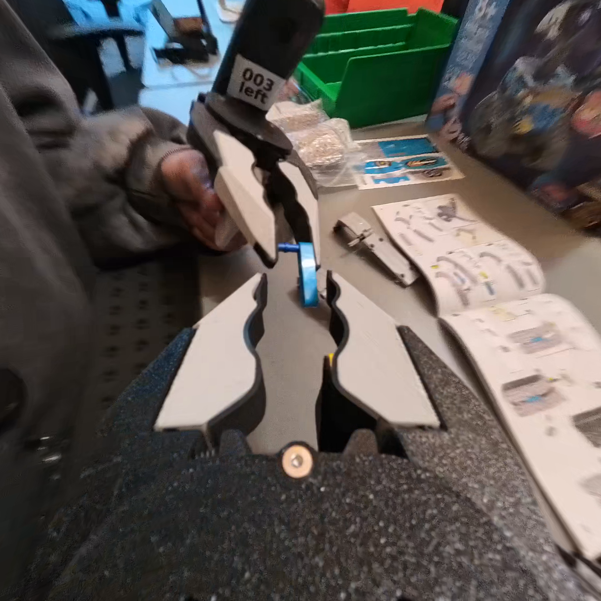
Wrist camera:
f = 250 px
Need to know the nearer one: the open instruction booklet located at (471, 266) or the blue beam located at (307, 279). blue beam
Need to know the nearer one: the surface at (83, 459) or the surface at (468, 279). surface at (83, 459)
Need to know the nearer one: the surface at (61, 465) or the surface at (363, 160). surface at (61, 465)
